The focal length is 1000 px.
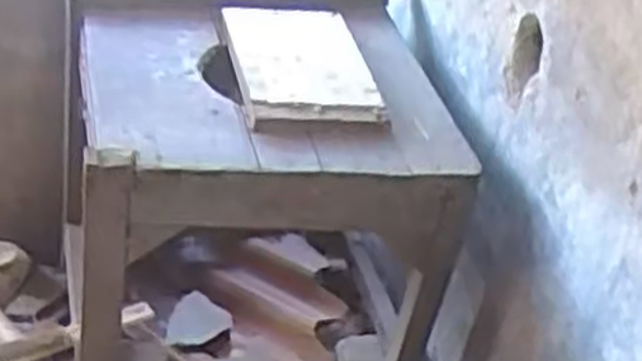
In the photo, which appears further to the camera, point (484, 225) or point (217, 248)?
point (217, 248)

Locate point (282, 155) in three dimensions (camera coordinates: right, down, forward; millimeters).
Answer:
(-40, -25, 1026)

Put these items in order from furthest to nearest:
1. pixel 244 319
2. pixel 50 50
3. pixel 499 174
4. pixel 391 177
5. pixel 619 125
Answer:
pixel 244 319 → pixel 50 50 → pixel 499 174 → pixel 391 177 → pixel 619 125

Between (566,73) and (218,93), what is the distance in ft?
1.24

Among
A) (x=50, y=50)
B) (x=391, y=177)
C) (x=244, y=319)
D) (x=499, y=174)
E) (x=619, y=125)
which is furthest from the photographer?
(x=244, y=319)

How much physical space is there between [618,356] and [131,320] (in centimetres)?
61.9

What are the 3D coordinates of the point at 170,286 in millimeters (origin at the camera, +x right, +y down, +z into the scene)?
(-231, 163, 1516)

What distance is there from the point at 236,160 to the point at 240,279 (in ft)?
1.54

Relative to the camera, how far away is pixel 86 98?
1.14 meters

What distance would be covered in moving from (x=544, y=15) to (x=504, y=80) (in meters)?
0.10

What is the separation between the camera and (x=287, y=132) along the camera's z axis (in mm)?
1055

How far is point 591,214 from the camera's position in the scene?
0.97m

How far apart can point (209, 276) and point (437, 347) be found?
1.247 ft

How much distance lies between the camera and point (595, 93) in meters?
0.96

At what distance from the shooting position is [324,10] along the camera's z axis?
1.27 m

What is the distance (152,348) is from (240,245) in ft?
0.74

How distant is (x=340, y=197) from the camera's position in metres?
1.03

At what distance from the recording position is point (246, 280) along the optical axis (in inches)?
57.09

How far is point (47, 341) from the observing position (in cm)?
120.1

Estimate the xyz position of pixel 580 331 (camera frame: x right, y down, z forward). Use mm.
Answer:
(258, 150, 999)

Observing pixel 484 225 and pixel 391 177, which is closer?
pixel 391 177

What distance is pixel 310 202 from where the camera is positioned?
3.350 feet

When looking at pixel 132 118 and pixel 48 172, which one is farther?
pixel 48 172
